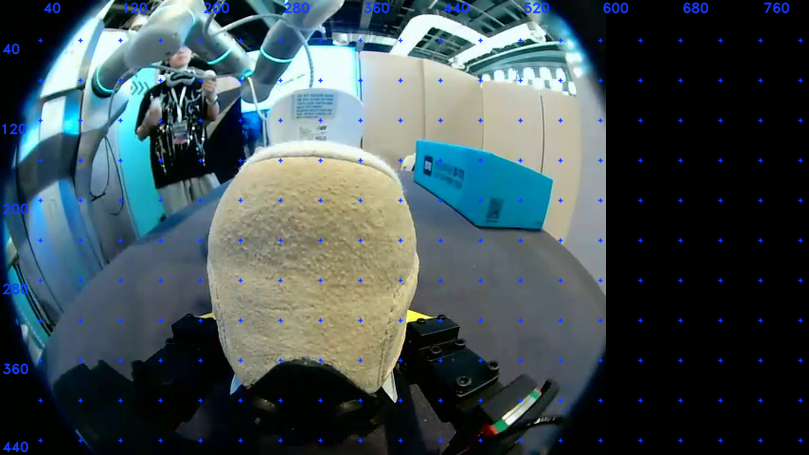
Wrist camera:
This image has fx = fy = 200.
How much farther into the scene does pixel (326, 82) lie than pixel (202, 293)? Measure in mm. 1200 mm.
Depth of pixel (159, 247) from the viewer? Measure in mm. 243 mm.
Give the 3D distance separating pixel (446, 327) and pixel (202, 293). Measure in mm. 198 mm.
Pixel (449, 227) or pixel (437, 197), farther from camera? Pixel (437, 197).
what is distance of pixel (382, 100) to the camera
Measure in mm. 1522 mm.
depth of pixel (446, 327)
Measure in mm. 66 mm.
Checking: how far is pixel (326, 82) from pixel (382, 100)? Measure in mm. 563 mm.
